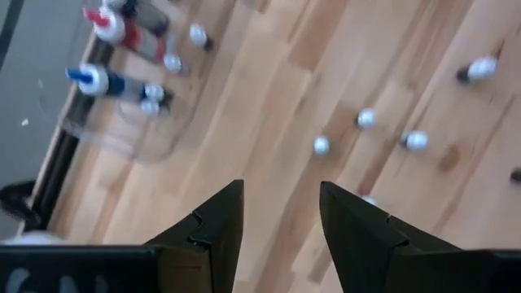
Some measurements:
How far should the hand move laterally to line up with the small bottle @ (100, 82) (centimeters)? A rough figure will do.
Close to 18 centimeters left.

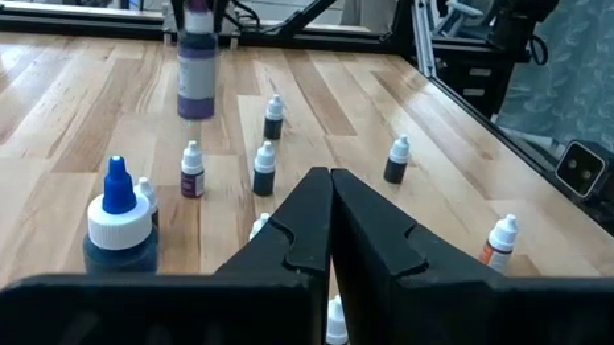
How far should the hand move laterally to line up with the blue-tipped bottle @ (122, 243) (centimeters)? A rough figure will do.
Close to 9 centimeters left.

